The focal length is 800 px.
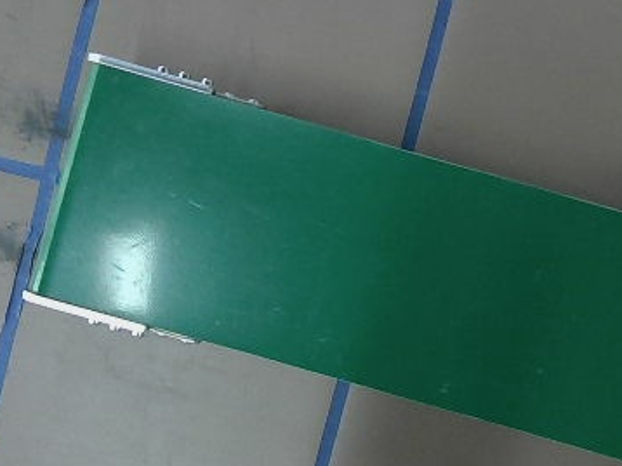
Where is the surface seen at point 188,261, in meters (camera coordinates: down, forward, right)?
(0.018, 0.502, -0.076)

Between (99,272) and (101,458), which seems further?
(101,458)

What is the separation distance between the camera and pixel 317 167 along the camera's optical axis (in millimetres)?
498

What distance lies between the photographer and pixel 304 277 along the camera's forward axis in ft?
1.640

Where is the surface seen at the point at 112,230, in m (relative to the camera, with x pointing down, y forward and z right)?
(-0.002, 0.503, -0.124)

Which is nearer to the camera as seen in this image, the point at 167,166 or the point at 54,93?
the point at 167,166

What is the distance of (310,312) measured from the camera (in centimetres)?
50.0

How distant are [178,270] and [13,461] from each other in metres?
0.207

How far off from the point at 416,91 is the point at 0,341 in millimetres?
346

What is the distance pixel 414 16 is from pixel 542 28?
0.091m

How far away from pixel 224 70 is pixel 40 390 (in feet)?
0.865

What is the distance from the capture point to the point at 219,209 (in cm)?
50.1

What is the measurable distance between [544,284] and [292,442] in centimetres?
21.2

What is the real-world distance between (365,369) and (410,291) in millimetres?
56

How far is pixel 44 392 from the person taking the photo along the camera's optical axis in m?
0.576

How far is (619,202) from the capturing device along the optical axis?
56.6 cm

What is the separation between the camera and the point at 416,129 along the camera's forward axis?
56.9 cm

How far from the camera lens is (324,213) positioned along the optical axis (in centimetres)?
49.9

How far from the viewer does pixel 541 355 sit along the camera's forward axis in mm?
495

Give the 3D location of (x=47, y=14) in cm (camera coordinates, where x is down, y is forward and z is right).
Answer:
(-15.4, 57.5, -18.6)

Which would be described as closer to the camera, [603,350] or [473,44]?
[603,350]
